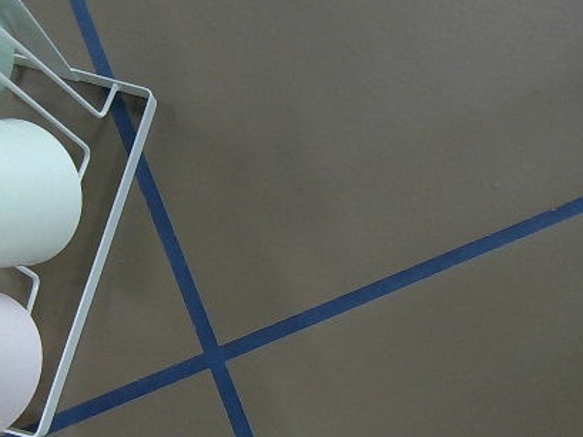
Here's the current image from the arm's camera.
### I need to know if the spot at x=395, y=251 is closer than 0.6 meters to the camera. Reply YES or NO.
YES

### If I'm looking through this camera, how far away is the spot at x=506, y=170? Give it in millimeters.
431 millimeters

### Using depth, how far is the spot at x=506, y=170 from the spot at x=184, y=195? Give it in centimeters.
21.0 centimeters

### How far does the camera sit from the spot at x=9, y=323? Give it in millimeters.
314 millimeters

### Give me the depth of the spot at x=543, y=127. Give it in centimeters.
43.7 centimeters

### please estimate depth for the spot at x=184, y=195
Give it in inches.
17.2 inches

